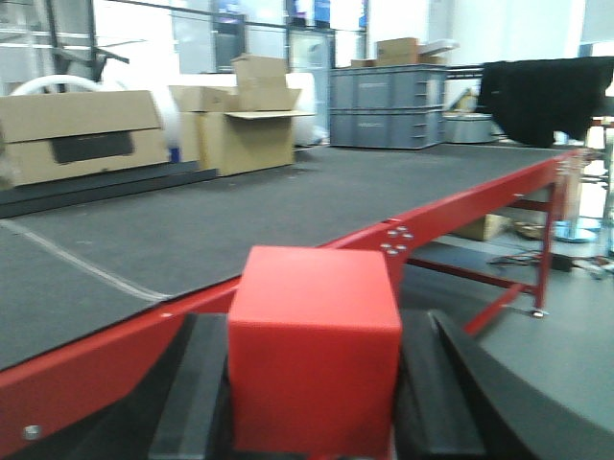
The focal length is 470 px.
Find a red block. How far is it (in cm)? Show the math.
Position in the image: (314, 323)
Opposite edges: (230, 347), (397, 355)
Apparent size = √((397 − 230)² + (355 − 347)²) = 167 px
Real size ≈ 3.4 cm
Distance = focal length × real size / apparent size = 470 × 3.4 / 167 = 9.6 cm
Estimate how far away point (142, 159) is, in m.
1.587
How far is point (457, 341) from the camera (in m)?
0.096
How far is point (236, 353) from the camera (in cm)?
9.3
